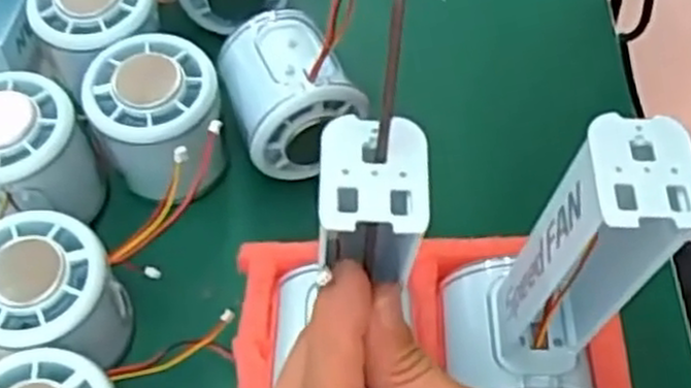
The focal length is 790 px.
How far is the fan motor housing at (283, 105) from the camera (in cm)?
36.3
